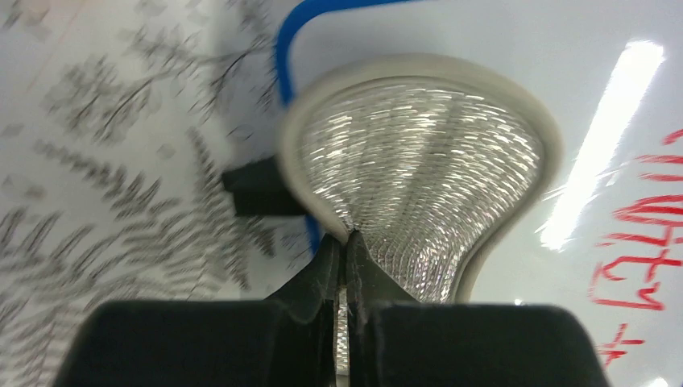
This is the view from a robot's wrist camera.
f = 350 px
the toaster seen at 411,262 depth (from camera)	No toaster in this image
